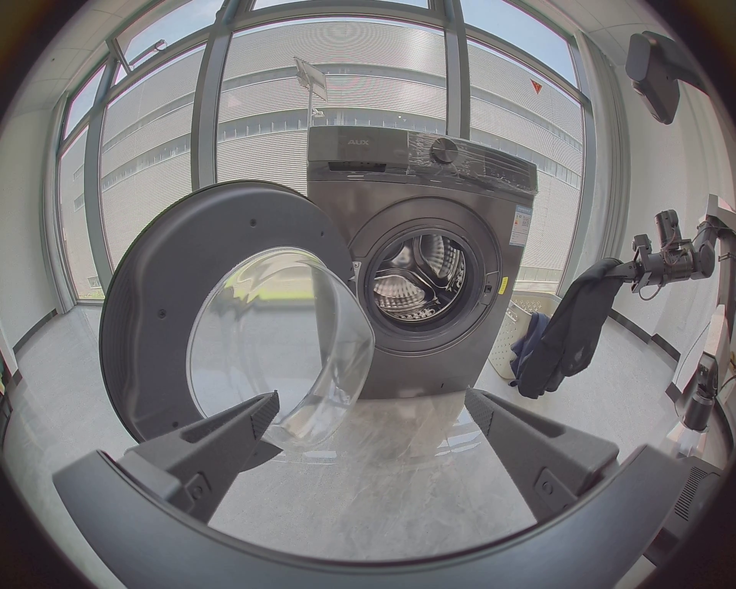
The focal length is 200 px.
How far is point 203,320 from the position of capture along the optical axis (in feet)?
0.526

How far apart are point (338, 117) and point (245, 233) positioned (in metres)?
1.154

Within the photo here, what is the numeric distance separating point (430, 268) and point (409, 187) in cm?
45.8

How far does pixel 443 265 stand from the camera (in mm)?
787

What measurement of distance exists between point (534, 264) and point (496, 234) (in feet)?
4.899

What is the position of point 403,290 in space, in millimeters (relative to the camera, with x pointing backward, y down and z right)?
(-832, -15, 150)

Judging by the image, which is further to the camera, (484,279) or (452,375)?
(452,375)

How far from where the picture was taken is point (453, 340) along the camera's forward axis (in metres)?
0.596

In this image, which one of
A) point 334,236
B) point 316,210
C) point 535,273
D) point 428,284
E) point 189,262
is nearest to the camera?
point 189,262

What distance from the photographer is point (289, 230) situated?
245mm

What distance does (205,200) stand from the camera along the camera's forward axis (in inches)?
5.57

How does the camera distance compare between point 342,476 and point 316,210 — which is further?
point 342,476

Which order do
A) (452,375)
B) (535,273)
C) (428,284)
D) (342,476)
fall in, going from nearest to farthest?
1. (342,476)
2. (452,375)
3. (428,284)
4. (535,273)

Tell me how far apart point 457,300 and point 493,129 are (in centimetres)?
126.8

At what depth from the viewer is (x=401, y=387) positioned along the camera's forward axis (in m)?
0.672

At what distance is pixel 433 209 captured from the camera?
43.2cm

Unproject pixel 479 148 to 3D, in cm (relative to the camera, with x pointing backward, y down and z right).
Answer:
(-36.3, -34.2, 26.4)

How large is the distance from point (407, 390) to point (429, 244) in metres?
0.571

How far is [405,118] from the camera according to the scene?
0.899 meters

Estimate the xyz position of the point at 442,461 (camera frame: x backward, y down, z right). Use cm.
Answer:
(-48.2, 52.4, 23.5)

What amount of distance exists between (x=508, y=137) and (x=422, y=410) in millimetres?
1708

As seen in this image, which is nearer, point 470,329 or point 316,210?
point 316,210

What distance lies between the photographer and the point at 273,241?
0.226 metres
